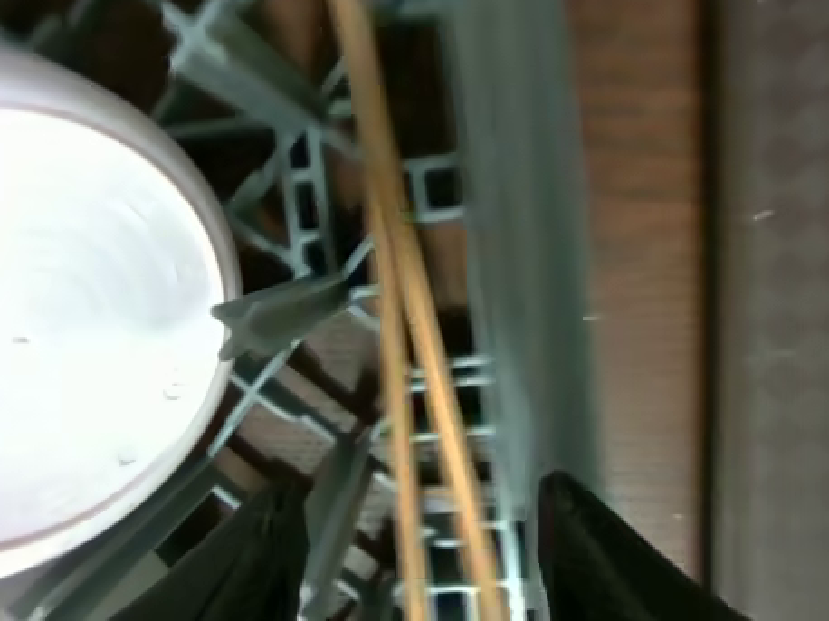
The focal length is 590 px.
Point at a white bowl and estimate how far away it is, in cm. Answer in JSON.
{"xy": [33, 256], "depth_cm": 10.7}
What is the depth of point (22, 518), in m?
0.115
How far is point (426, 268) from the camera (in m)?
0.186
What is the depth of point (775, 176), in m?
0.182
